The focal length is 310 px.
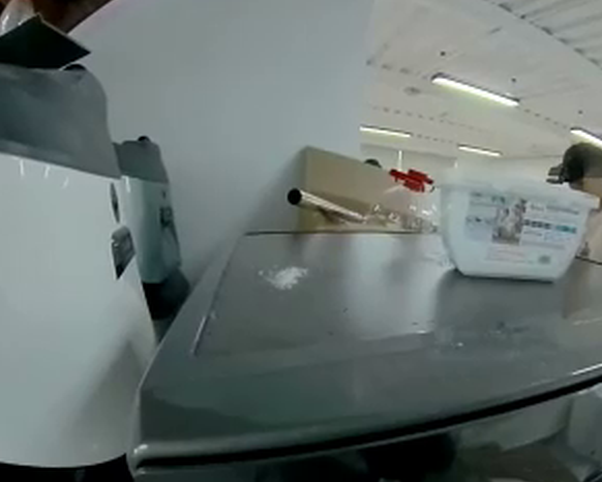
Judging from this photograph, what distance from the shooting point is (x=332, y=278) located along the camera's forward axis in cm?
26.9

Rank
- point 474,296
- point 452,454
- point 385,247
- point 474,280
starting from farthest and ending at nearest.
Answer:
point 385,247, point 474,280, point 474,296, point 452,454

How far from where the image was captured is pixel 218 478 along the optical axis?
0.284 feet

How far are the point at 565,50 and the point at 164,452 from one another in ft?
12.067

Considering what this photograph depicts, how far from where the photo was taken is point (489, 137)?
4.429m

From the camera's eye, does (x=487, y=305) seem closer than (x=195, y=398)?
No

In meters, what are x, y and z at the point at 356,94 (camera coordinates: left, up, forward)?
(-0.228, 0.718, 1.527)

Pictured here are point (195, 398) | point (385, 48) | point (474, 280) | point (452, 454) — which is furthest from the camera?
point (385, 48)

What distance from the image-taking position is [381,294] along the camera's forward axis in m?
0.215

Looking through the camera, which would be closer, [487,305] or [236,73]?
[487,305]

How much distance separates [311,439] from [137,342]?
15.90 inches

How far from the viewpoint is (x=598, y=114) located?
295.9 cm

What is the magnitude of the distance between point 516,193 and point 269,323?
0.773 ft

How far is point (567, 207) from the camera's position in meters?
0.230

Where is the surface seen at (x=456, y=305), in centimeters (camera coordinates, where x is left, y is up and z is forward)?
(-9.5, -3.8, 17.7)

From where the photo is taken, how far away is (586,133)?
340.4cm

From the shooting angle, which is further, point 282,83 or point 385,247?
point 282,83

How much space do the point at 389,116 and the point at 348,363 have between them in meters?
5.463

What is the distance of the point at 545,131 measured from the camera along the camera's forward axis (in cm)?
381.5

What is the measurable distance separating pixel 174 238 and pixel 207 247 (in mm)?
271

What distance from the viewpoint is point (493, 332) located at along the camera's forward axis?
0.128 metres

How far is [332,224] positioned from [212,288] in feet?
2.149

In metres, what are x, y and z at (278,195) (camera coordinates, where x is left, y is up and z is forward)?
(0.104, 0.204, 1.509)
